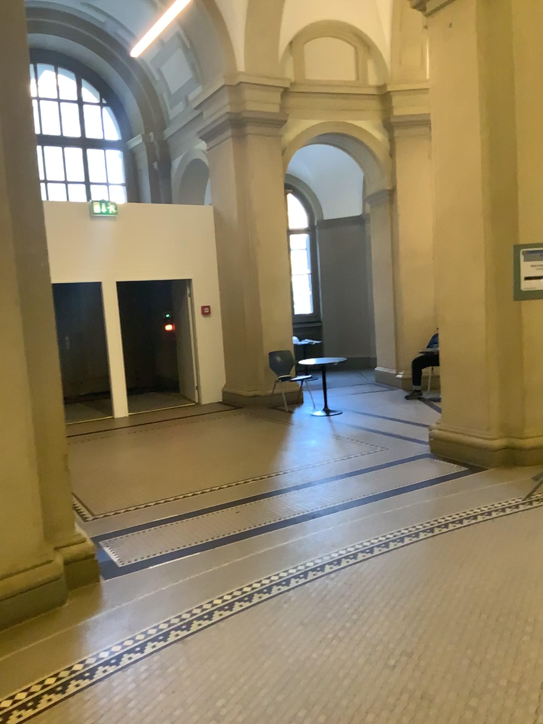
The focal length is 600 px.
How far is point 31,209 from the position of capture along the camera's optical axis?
130 inches

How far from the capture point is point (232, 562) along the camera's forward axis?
11.7ft

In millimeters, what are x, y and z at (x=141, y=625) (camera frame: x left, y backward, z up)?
(628, -2926, -1320)

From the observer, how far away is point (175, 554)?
12.1 ft

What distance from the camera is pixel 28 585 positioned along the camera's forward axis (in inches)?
122

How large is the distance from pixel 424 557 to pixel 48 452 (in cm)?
222

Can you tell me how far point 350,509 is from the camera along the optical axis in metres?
4.34

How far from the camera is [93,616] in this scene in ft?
9.97

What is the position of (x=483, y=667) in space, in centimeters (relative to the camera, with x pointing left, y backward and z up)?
(-87, -244, -127)

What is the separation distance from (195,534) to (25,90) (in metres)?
2.90

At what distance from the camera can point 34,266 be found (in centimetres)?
329

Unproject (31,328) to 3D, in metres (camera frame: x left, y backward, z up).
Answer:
(1.27, -3.19, 0.14)

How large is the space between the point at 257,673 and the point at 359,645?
47 cm

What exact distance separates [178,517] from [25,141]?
2672 millimetres

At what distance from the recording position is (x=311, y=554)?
362 cm

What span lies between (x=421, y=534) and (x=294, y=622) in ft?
4.18

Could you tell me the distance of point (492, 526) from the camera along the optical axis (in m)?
3.87
